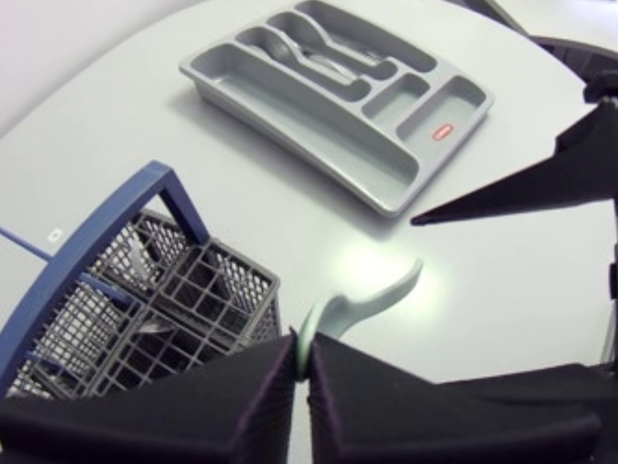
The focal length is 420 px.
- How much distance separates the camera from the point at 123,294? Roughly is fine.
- 0.28 m
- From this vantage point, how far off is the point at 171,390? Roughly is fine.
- 0.06 m
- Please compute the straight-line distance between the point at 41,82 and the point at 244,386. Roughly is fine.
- 0.73 m
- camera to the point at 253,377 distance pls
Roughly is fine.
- 0.07 m
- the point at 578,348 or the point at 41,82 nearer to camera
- the point at 578,348
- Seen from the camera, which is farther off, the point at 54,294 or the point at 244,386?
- the point at 54,294
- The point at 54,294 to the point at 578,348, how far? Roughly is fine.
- 0.47 m
